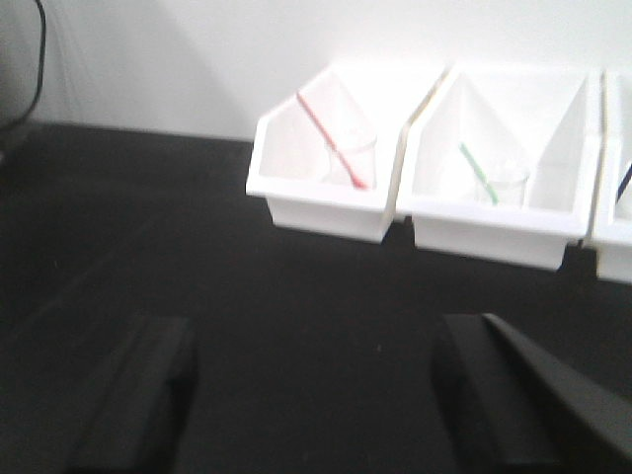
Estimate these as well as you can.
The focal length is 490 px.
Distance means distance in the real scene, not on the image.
Between the point at x=345, y=286 and the point at x=261, y=372, the distance is 4.5 inches.
Relative to the camera, the point at x=337, y=393 sits at a depth of 13.7 inches.
Given the point at x=153, y=257 and the point at x=261, y=372, the farther one from the lens is the point at x=153, y=257.
Between the point at x=153, y=256 and the point at x=91, y=339, the one that lies farther from the camera is the point at x=153, y=256.
The distance of the point at x=153, y=257 from the point at x=91, y=339 is about 4.7 inches.
